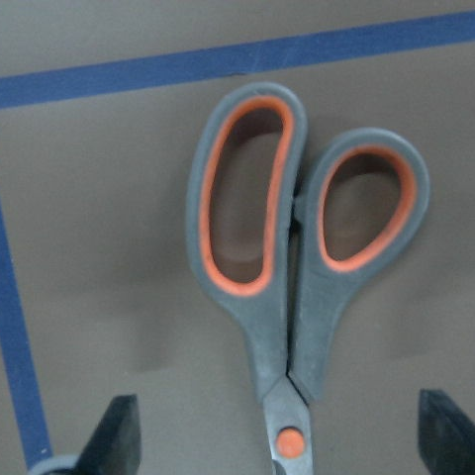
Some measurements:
How much should the hand move in the plane perpendicular to the gripper's axis to point right at the scissors at pixel x=286, y=370? Reply in plain English.
Slide 0.4 cm right and 1.2 cm up.
How much should the hand move in the plane perpendicular to the gripper's axis to point right at the handle at pixel x=255, y=302? Reply in plain English.
Slide 0.7 cm left and 3.8 cm up.
